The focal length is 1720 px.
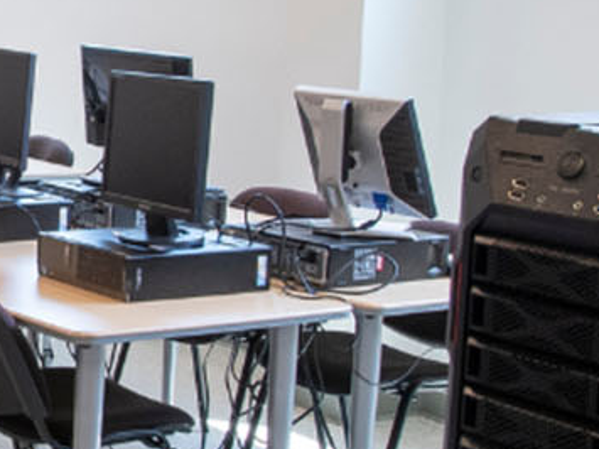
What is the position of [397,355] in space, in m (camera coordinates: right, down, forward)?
(0.22, 0.32, 4.50)

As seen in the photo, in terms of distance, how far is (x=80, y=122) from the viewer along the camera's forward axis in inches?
292

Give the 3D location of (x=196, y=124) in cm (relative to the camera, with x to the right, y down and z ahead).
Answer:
(-22, -21, 372)

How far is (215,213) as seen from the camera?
4.64 m

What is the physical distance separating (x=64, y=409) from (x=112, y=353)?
77.5 inches

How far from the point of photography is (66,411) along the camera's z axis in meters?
3.64

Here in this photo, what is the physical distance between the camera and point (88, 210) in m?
4.62

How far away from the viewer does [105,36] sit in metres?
7.22

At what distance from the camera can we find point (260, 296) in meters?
3.77

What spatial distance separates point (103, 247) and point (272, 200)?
1.02m

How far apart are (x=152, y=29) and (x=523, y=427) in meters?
5.33

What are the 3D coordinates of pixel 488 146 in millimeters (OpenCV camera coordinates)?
(169, -76, 1764)

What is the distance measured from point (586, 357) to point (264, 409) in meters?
3.64

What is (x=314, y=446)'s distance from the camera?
16.9ft

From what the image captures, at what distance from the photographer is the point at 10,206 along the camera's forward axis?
4357mm

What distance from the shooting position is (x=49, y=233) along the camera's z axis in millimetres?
3925

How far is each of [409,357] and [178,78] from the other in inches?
41.6
